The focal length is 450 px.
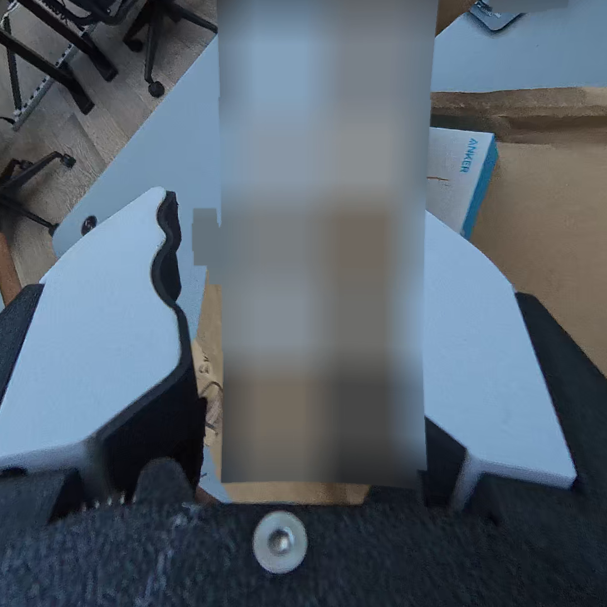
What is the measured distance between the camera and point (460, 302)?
3.54 inches

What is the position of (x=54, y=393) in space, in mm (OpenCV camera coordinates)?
(-38, 13, 69)

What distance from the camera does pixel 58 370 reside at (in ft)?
0.24

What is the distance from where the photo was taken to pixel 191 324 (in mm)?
530

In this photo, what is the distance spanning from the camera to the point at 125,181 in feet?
2.12

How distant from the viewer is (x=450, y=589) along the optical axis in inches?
2.03

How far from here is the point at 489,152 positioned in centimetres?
35.9

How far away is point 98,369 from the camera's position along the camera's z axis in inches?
2.87

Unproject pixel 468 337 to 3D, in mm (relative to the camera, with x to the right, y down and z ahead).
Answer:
(29, 5, 83)

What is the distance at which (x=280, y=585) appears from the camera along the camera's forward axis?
0.05m

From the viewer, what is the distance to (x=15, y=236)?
2.21 meters

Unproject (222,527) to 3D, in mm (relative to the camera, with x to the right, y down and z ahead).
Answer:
(-9, 24, 54)
